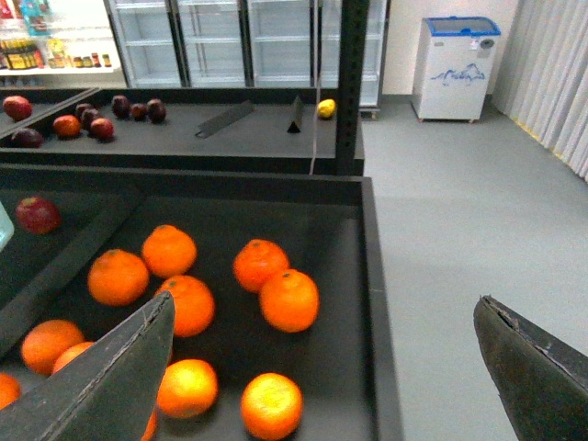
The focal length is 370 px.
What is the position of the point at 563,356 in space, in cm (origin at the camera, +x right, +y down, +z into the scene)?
(5.5, 2.7, 7.4)

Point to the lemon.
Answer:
(326,108)

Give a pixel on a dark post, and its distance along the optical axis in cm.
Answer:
(349, 83), 76.3 cm

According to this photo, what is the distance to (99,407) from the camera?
68mm

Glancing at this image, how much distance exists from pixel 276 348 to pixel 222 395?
0.102 metres

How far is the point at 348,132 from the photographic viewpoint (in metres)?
0.828

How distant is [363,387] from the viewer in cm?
48.1

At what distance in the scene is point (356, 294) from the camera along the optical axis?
63.0cm

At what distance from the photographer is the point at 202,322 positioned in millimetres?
539

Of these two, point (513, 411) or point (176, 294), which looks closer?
point (513, 411)

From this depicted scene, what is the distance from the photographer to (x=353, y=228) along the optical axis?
0.803 metres

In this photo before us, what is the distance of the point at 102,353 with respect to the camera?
74 millimetres

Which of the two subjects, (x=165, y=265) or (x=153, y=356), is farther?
(x=165, y=265)

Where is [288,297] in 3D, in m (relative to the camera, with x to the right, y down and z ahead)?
(-0.008, 0.104, 0.527)

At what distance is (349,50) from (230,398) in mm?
652

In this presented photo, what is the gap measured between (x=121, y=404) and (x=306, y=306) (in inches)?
18.30

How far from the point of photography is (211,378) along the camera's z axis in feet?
1.483

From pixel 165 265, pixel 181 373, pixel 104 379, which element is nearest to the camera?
pixel 104 379

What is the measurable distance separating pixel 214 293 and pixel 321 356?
22.3cm
